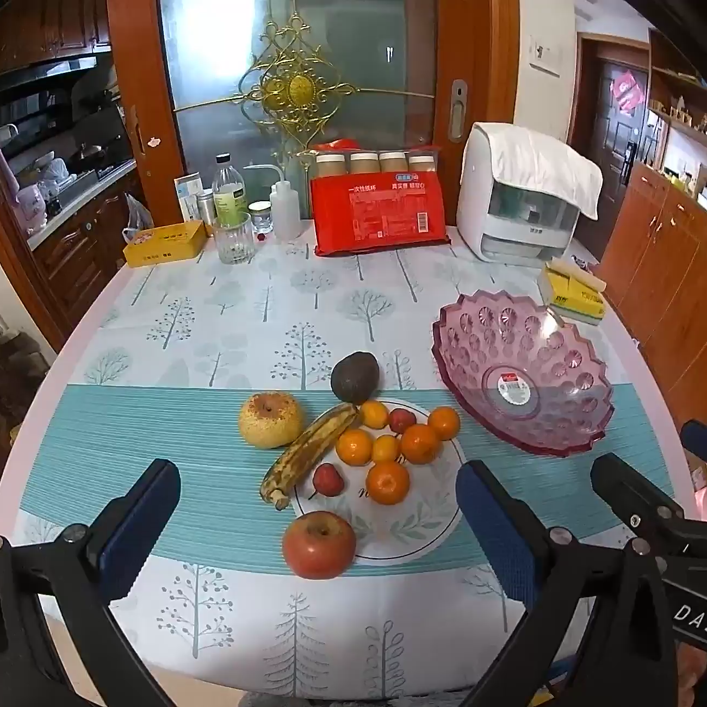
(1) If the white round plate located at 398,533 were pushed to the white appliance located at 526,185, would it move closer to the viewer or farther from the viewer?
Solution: farther
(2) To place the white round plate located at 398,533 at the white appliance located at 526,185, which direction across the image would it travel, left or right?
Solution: right
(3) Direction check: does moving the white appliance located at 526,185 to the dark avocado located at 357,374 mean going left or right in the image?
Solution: left
